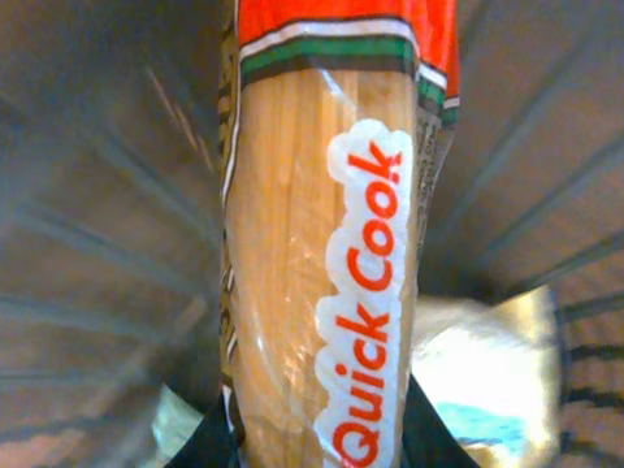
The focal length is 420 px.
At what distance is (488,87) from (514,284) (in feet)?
0.559

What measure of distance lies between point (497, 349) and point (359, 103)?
0.271 metres

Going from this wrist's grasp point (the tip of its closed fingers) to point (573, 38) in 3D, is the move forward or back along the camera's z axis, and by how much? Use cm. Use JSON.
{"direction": "forward", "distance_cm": 4.4}

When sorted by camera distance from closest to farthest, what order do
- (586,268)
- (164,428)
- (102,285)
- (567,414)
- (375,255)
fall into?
1. (375,255)
2. (102,285)
3. (586,268)
4. (567,414)
5. (164,428)

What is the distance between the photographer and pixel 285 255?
2.42 inches

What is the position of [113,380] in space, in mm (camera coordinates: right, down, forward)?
(-121, 90, 260)

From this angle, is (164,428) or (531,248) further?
(164,428)

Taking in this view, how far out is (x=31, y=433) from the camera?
8.81 inches

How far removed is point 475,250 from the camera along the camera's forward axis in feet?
0.991

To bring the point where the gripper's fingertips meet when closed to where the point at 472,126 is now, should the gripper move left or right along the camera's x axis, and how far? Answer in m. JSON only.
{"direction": "right", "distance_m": 0.078}

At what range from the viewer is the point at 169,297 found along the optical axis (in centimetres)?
26.4

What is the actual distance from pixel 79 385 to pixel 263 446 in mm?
221

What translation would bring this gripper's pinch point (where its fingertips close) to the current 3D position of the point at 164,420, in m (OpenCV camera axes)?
(-0.106, 0.098, 0.204)

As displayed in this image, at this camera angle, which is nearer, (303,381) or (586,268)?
(303,381)

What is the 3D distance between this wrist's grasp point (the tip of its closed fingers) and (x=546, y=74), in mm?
143

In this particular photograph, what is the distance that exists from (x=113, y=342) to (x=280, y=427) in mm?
215

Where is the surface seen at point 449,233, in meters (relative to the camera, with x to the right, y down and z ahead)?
(0.100, 0.000, 0.305)

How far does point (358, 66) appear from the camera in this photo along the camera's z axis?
0.193ft

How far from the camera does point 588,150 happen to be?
17.3 centimetres

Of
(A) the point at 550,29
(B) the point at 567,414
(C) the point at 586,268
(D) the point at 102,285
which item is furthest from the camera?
(B) the point at 567,414

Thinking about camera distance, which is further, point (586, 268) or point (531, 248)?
point (531, 248)

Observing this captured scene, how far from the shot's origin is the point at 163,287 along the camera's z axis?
25.3cm

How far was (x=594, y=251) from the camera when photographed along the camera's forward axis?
0.220m

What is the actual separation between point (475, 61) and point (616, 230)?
0.108 m

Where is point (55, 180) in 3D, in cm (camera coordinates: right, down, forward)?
(-9.6, -2.0, 15.9)

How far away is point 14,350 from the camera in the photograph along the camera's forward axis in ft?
0.617

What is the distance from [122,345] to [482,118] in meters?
0.234
